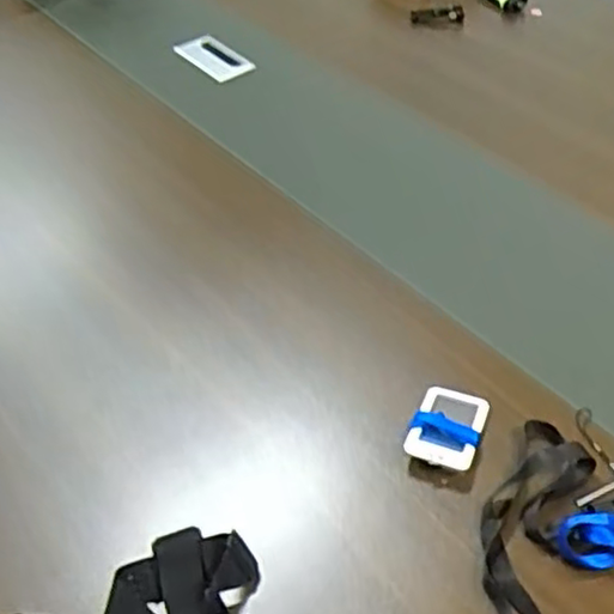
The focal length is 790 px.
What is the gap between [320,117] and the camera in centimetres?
133.6

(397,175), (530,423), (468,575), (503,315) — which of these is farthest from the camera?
(397,175)

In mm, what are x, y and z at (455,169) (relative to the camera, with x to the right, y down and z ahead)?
(231, -214, 1223)

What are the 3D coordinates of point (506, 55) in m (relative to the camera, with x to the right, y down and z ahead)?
(0.366, -0.460, 1.433)

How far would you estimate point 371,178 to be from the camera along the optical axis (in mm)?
1314

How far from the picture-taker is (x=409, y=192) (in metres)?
1.281

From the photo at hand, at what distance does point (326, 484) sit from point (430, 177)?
62.9 cm

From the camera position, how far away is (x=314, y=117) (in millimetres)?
1330

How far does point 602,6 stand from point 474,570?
3.528 ft

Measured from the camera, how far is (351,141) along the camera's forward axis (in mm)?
1325

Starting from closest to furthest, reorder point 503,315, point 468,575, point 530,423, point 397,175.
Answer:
1. point 468,575
2. point 530,423
3. point 503,315
4. point 397,175

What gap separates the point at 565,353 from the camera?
106.3 cm

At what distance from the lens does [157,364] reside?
964 mm

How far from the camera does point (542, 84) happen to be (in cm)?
139.4

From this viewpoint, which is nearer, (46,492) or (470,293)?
(46,492)

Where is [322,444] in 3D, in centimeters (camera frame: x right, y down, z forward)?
(1.6, 14.1, 81.3)

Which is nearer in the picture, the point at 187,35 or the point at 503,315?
the point at 503,315

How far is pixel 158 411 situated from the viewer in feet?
2.942

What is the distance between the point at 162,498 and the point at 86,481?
92 mm

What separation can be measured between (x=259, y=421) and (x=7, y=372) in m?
0.350

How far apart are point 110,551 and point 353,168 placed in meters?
0.763

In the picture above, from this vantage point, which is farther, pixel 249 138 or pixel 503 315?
pixel 249 138

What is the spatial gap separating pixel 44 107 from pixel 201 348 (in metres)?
0.621
